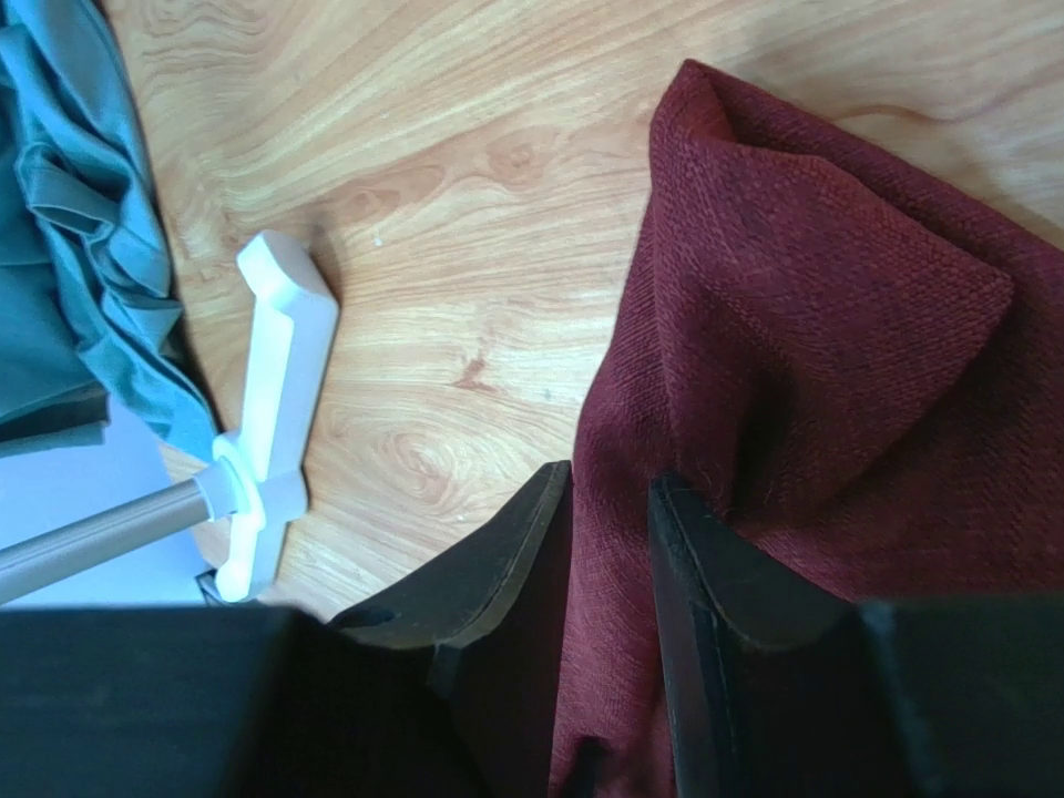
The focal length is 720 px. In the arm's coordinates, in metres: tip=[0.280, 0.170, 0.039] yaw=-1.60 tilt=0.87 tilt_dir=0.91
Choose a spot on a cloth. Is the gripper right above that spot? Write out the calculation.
Cloth: at (935, 417)
Spot straight below the gripper: (700, 433)
Offset right in the picture ≈ 0.054 m
Offset up in the picture ≈ 0.026 m
Picture right, in the arm's axes = (cos(yaw), sin(yaw)) = (cos(-1.60), sin(-1.60)) = (-0.029, -1.000)
Picture up, in the arm's axes = (-sin(yaw), cos(yaw)) = (1.000, -0.029)
Move = offset right × picture right + offset up × picture up = 0.054 × (-0.029, -1.000) + 0.026 × (1.000, -0.029) = (0.024, -0.055) m
Target = tip + move = (0.280, 0.170) + (0.024, -0.055) = (0.304, 0.115) m
Length of the move = √(0.024² + (-0.055)²) = 0.060 m
Lined up (within 0.02 m)? 0.060 ≥ 0.02, so no
